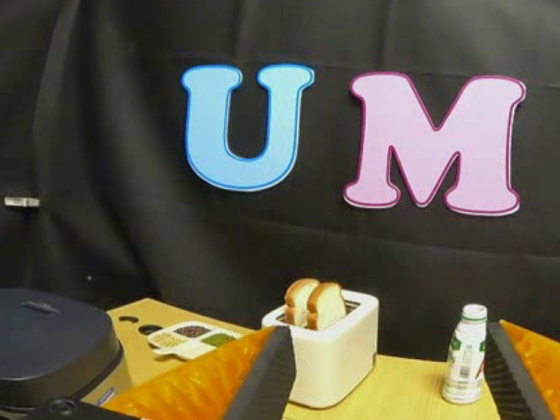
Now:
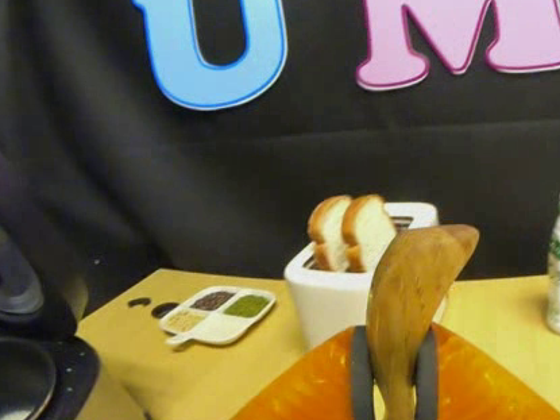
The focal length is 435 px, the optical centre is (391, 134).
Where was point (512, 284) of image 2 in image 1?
[427, 365]
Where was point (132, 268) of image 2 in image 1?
[123, 291]
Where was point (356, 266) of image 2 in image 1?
[312, 326]
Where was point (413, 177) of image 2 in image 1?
[371, 275]
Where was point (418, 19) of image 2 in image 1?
[399, 159]
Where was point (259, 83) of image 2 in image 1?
[268, 179]
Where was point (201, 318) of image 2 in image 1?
[182, 341]
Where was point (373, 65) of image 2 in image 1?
[357, 186]
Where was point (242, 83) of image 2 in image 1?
[255, 175]
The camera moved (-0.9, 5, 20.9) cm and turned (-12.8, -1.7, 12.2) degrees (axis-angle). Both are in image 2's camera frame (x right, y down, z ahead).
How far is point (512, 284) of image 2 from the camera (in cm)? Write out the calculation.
Match in image 1: (427, 365)
Lens distortion: too large to triangulate
Depth ~ 60.0 cm
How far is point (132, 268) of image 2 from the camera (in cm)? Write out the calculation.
Match in image 1: (123, 291)
Lens distortion: too large to triangulate
Depth ~ 75.9 cm
